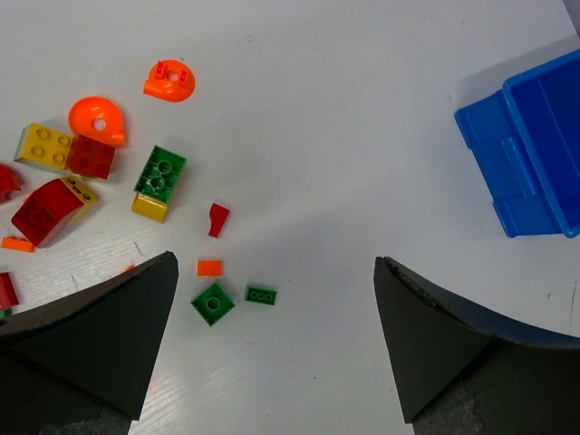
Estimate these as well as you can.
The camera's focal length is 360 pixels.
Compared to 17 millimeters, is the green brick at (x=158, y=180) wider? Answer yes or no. Yes.
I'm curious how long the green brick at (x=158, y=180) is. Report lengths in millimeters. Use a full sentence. Taking its longest dimension, the green brick at (x=158, y=180) measures about 46 millimeters.
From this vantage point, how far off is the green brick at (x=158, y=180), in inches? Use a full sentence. The green brick at (x=158, y=180) appears at a camera distance of 13.3 inches.
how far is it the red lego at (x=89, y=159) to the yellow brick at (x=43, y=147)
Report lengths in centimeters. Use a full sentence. As the crow flies, the red lego at (x=89, y=159) to the yellow brick at (x=43, y=147) is 3.7 centimeters.
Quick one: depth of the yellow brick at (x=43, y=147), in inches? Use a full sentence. The estimated depth of the yellow brick at (x=43, y=147) from the camera is 11.9 inches.
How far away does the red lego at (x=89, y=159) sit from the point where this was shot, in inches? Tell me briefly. The depth of the red lego at (x=89, y=159) is 12.3 inches.
